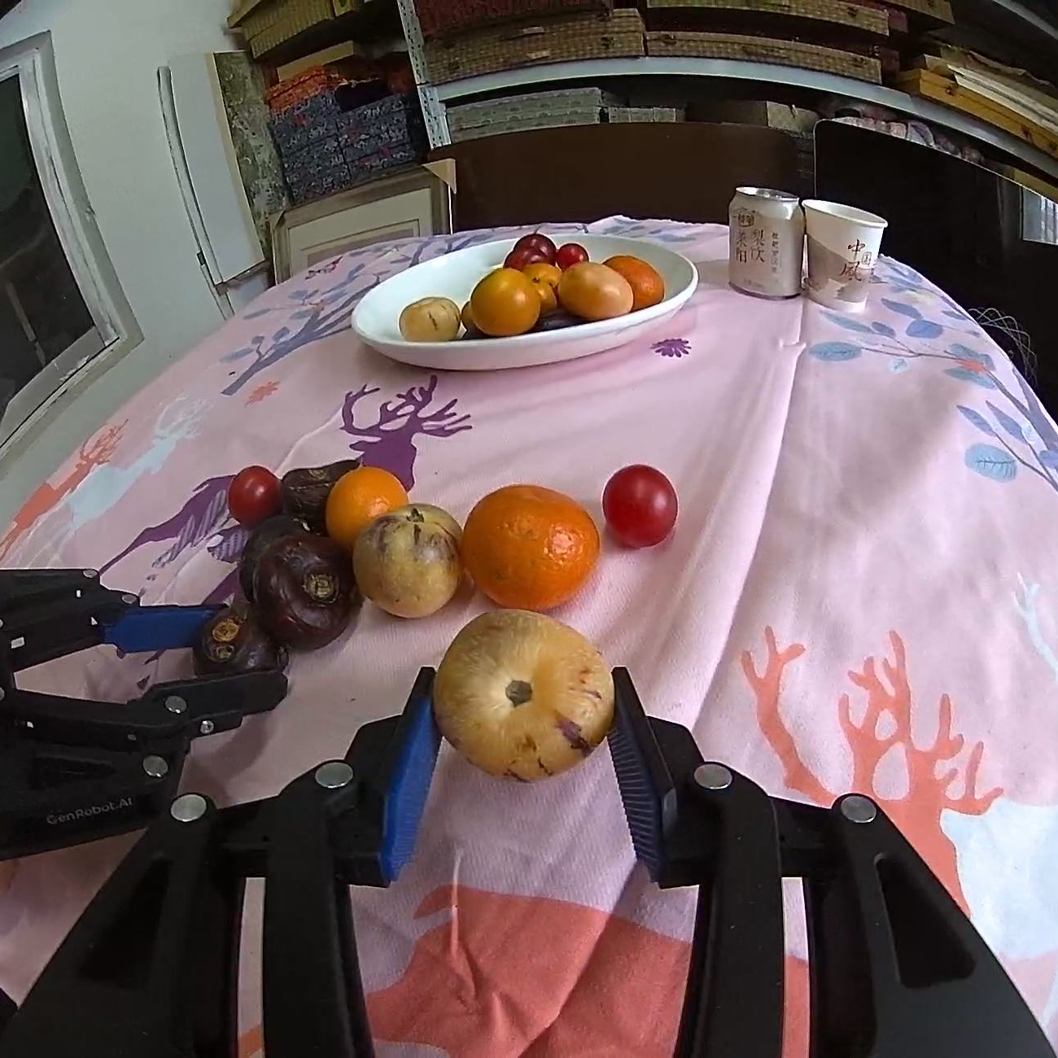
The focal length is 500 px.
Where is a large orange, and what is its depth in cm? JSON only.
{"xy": [529, 548], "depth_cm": 15.4}
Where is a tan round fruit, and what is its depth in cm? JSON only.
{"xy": [520, 688], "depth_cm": 10.1}
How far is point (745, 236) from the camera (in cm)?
31.1
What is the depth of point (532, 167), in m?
0.936
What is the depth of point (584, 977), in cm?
9.4
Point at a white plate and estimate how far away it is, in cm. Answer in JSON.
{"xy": [452, 277], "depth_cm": 40.2}
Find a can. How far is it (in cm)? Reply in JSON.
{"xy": [764, 218], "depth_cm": 29.0}
